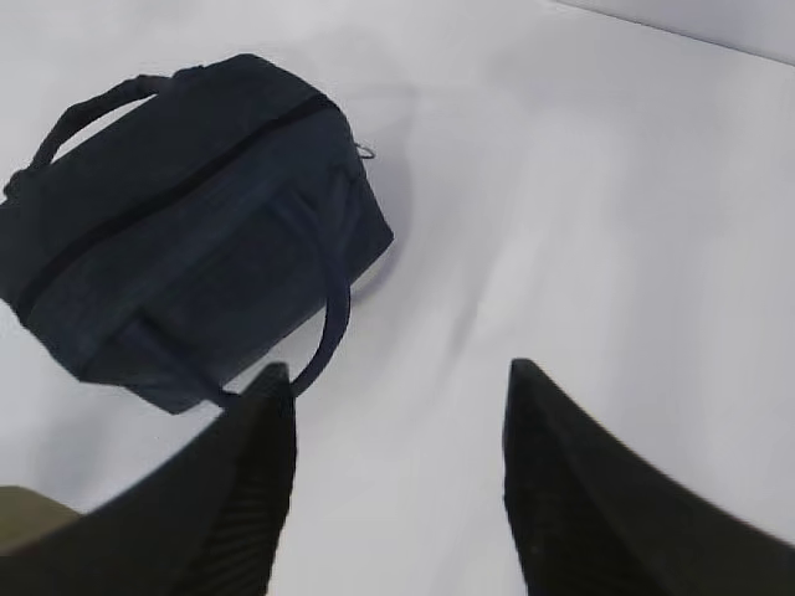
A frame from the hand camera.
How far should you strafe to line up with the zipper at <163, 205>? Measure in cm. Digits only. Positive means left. 12.7
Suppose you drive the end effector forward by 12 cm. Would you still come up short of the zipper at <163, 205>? Yep.
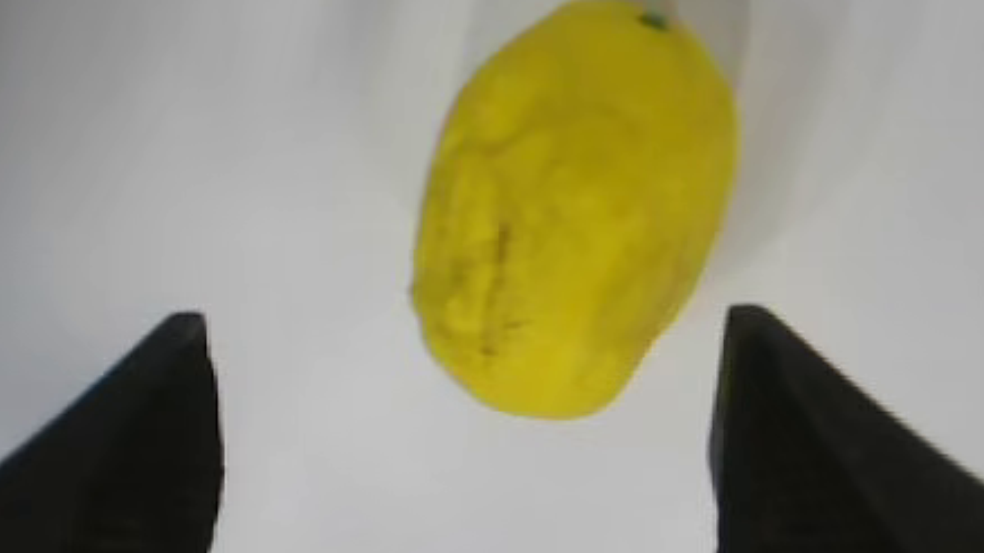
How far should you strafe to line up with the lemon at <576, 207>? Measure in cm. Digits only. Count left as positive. -1.9
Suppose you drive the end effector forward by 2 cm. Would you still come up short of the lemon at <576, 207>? Yep.
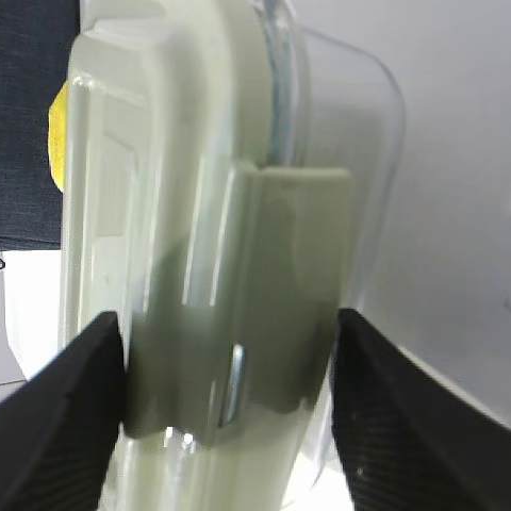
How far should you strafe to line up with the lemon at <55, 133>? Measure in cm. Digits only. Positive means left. 8.0
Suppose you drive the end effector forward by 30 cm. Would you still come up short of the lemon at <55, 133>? Nope.
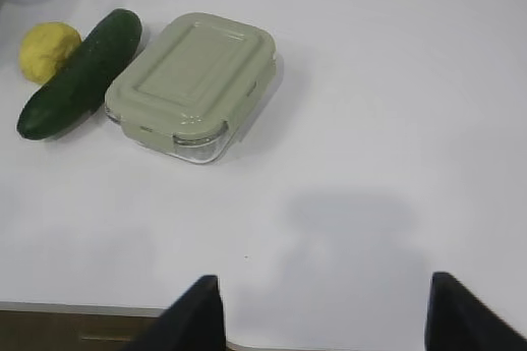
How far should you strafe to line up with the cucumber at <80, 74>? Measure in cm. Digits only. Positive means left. 20.3
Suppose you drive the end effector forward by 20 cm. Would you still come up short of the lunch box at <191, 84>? Yep.
